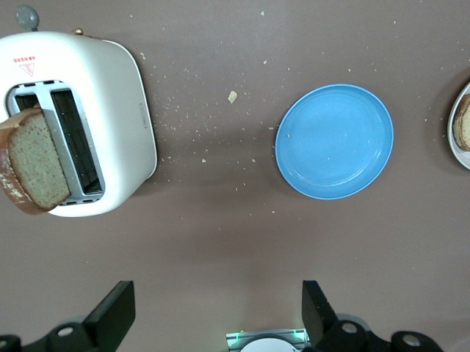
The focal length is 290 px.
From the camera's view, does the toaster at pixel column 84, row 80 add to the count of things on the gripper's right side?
no
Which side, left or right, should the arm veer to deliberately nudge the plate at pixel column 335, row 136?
right
